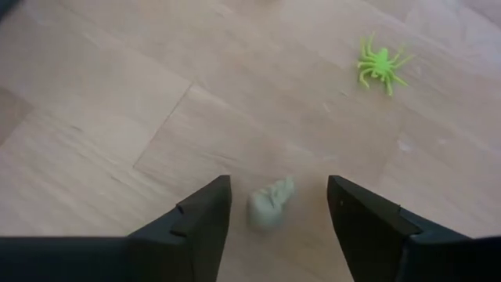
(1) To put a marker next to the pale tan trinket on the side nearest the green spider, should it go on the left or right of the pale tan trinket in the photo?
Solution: Right.
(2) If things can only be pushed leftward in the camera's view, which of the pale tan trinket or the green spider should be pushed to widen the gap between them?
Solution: The pale tan trinket.
